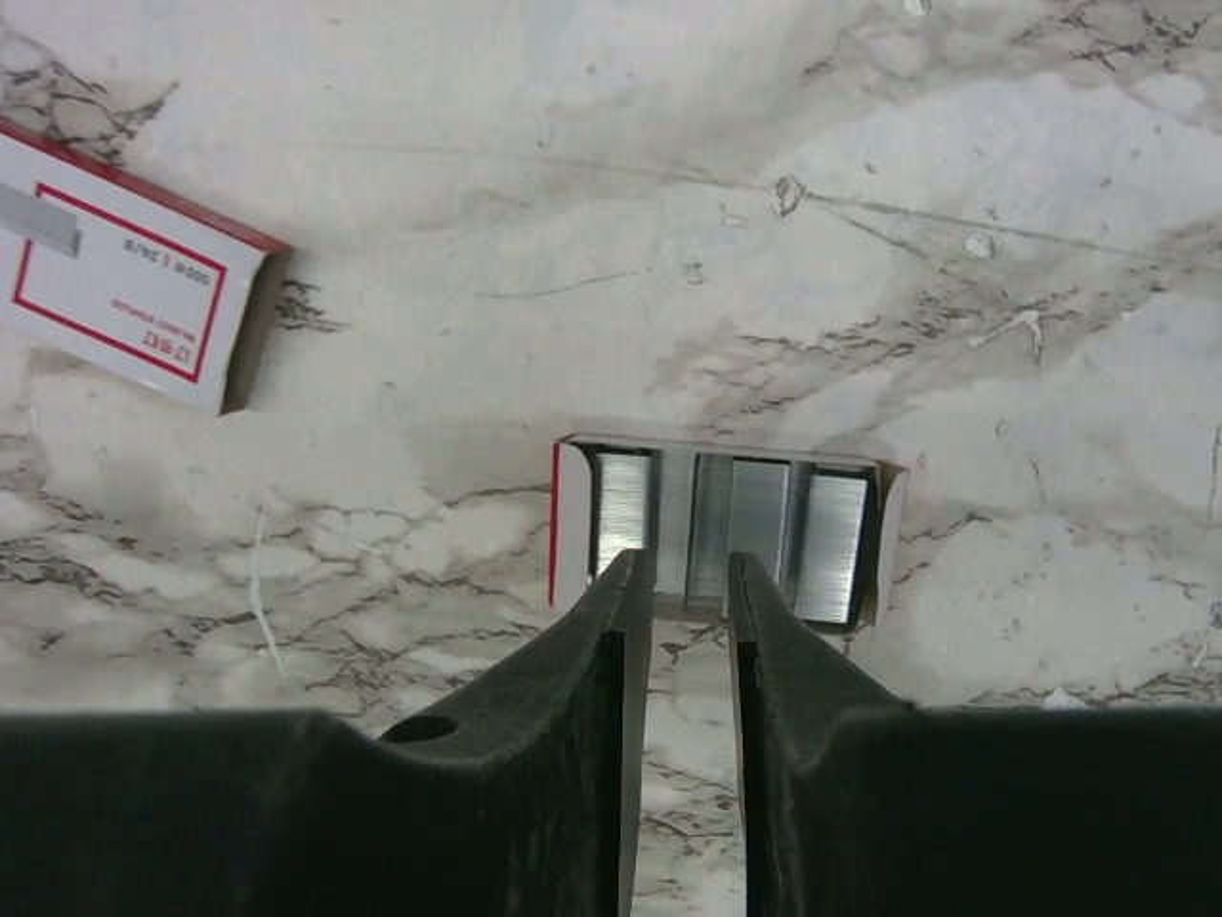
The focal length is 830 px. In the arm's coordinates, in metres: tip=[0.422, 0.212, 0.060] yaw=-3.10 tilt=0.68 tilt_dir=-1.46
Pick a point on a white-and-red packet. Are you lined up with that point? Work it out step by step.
White-and-red packet: at (62, 247)
Spot straight below the gripper: (708, 516)
Error right in the image ≈ -0.134 m
Error up in the image ≈ 0.060 m
Image right, in the arm's axes = (cos(yaw), sin(yaw)) = (cos(-3.10), sin(-3.10)) = (-0.999, -0.042)
Image up, in the arm's axes = (-sin(yaw), cos(yaw)) = (0.042, -0.999)
Move = error right * image right + error up * image up = -0.134 * (-0.999, -0.042) + 0.060 * (0.042, -0.999) = (0.136, -0.054) m
Goal = tip + move = (0.422, 0.212) + (0.136, -0.054) = (0.558, 0.158) m
Distance to move = sqrt(0.136^2 + (-0.054)^2) = 0.146 m
Lined up (within 0.02 m)? 0.146 >= 0.02, so no
